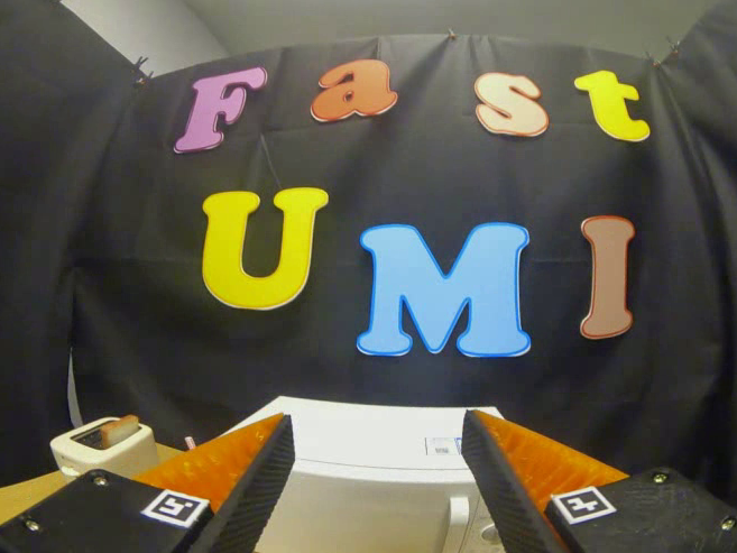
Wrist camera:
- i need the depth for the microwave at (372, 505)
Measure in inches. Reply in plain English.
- Looking through the camera, the microwave at (372, 505) is about 13.6 in away.
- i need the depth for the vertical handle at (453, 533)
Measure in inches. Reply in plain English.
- Looking through the camera, the vertical handle at (453, 533) is about 12.5 in away.
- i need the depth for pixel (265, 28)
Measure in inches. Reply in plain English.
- Looking through the camera, pixel (265, 28) is about 73.2 in away.
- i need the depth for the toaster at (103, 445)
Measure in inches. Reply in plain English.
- Looking through the camera, the toaster at (103, 445) is about 16.3 in away.
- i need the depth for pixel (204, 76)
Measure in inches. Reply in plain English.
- Looking through the camera, pixel (204, 76) is about 36.4 in away.
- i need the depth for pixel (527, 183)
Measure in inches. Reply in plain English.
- Looking through the camera, pixel (527, 183) is about 27.9 in away.
